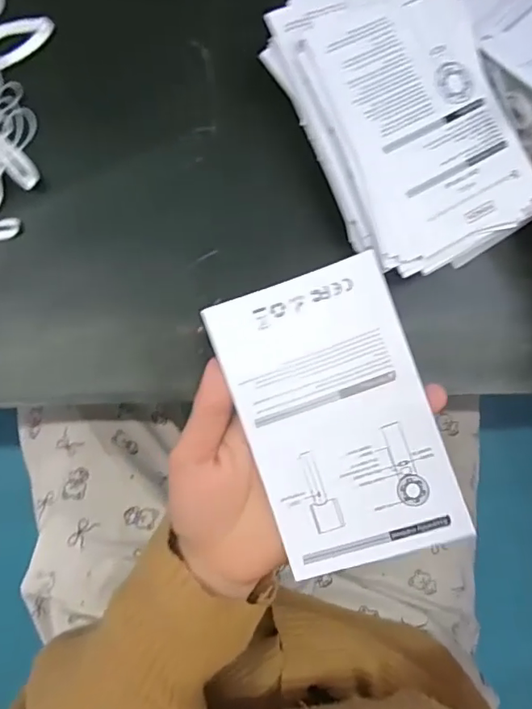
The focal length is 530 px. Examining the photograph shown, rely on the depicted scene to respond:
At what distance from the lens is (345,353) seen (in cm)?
25.8

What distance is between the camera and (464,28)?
0.326 metres

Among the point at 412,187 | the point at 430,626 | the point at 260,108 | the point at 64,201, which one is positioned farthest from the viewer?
the point at 430,626

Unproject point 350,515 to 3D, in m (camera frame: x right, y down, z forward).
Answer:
(0.041, 0.077, 0.249)

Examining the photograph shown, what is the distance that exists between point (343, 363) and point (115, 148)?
218mm

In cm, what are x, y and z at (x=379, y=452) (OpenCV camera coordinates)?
(5.4, 4.7, 24.7)

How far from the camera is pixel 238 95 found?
15.29 inches

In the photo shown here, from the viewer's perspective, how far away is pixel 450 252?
0.309m

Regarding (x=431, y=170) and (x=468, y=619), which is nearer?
(x=431, y=170)

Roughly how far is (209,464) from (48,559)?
0.853 ft

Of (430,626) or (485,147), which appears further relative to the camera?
(430,626)

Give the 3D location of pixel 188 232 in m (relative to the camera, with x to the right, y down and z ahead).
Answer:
(-0.056, -0.090, 0.400)

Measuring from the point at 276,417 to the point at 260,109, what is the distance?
0.819 feet

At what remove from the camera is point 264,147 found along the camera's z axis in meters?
0.407

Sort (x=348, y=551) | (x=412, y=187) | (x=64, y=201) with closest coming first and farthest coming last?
1. (x=348, y=551)
2. (x=412, y=187)
3. (x=64, y=201)

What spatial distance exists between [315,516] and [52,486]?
0.964 ft

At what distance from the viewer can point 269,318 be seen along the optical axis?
0.266m

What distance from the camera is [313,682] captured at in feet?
1.202

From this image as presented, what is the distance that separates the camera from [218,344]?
26.6cm

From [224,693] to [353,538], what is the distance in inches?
7.87

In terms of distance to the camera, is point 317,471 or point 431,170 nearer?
point 317,471

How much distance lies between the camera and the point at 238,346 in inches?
10.47
